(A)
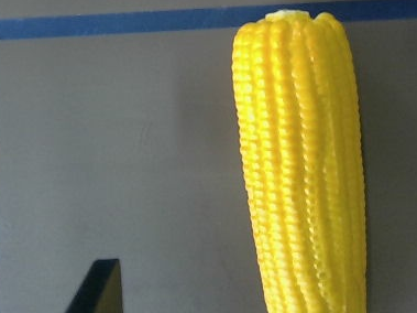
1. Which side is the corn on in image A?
Right
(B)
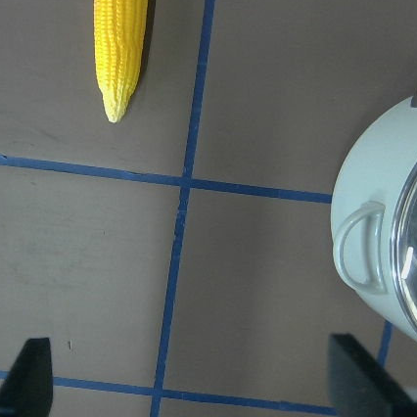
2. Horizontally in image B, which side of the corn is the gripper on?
Right
